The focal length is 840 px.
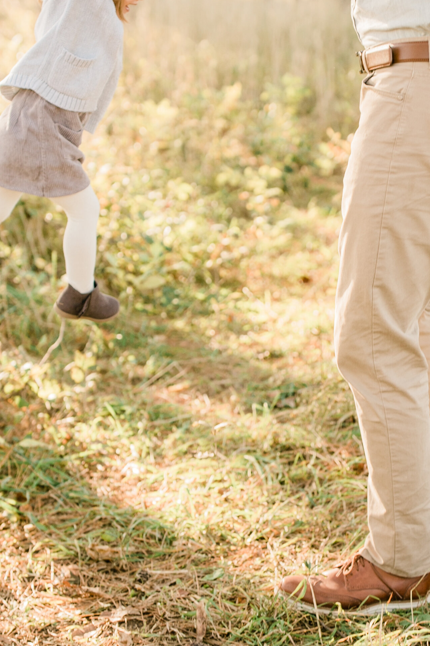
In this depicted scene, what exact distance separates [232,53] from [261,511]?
6.36 meters

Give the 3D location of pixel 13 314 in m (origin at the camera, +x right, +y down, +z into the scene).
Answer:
(-0.96, -0.05, 4.05)

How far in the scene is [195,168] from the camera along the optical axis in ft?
20.0

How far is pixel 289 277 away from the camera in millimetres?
4921

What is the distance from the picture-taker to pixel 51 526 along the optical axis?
2.98m

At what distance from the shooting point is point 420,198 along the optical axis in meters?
2.10

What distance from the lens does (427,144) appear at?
80.7 inches

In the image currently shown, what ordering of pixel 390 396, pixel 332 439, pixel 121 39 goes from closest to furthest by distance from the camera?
pixel 390 396
pixel 121 39
pixel 332 439

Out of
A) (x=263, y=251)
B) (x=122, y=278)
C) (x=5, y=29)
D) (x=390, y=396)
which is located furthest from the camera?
(x=5, y=29)

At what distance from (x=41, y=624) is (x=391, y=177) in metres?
1.60

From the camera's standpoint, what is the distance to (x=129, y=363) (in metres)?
3.96

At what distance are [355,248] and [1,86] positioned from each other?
4.39 feet

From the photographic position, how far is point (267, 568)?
2.77m

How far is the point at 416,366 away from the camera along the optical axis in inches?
91.8

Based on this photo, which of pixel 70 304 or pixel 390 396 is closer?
pixel 390 396

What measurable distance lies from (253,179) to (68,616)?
369 centimetres

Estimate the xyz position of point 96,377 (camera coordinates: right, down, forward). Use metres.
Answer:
(-0.50, 0.22, 3.61)

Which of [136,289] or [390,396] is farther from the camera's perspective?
[136,289]

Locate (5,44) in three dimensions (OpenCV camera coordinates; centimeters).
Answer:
(-170, -225, 659)

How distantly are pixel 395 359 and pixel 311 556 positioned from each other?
2.79 feet

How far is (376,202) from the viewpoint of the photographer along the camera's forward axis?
6.96ft

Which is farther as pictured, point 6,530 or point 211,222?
point 211,222

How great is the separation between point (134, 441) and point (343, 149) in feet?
11.7
